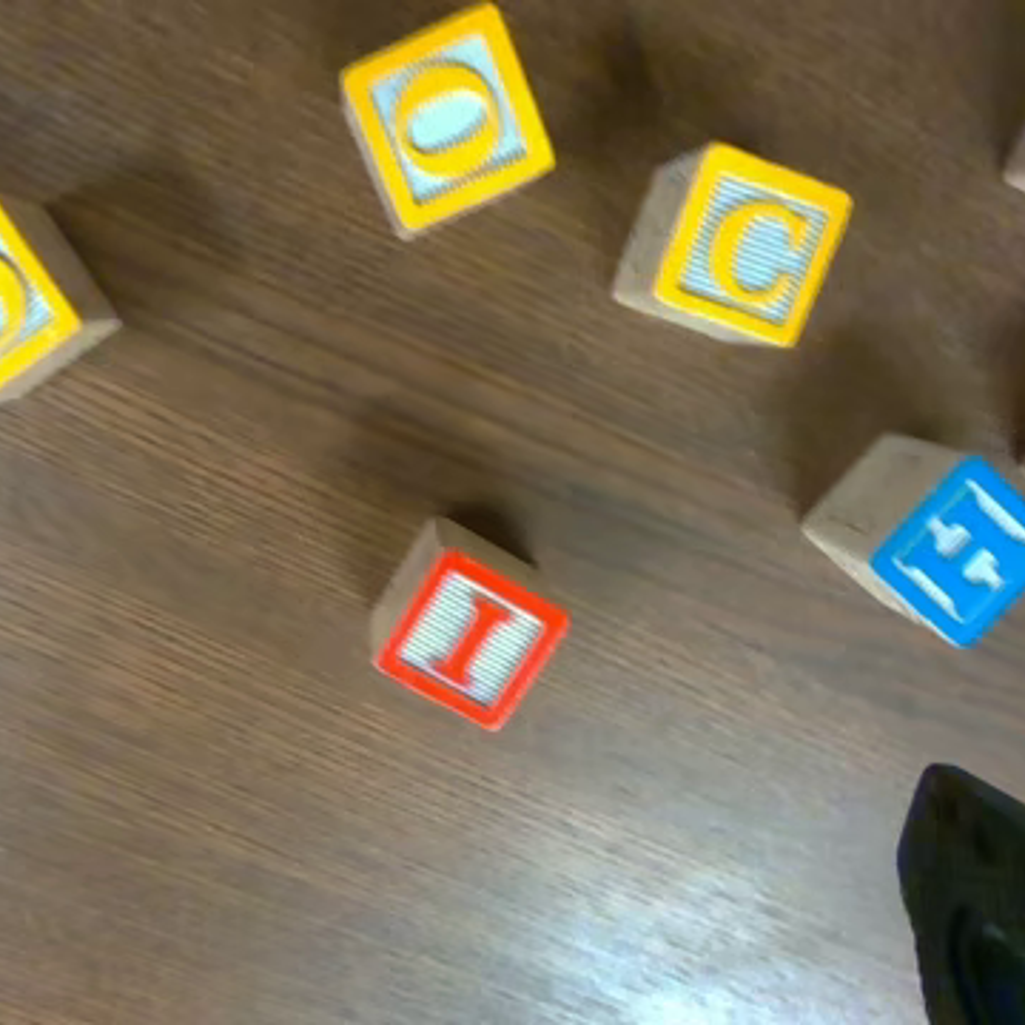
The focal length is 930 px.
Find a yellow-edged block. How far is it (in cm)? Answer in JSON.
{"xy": [442, 115], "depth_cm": 16.5}
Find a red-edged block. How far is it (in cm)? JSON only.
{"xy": [476, 630], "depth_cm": 18.7}
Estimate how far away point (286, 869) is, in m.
0.232
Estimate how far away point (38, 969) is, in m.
0.237
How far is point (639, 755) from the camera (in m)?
0.227
